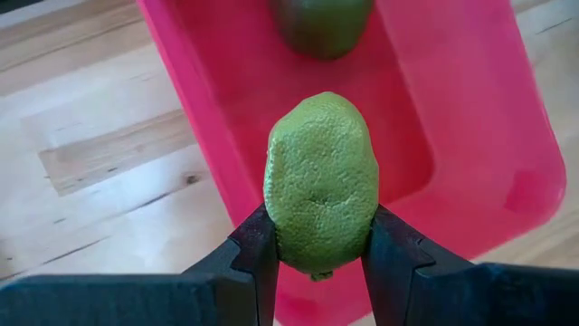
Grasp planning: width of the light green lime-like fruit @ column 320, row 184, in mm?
34
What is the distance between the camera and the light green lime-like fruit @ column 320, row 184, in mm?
88
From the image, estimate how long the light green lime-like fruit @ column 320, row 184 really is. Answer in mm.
60
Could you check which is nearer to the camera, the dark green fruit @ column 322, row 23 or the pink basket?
dark green fruit
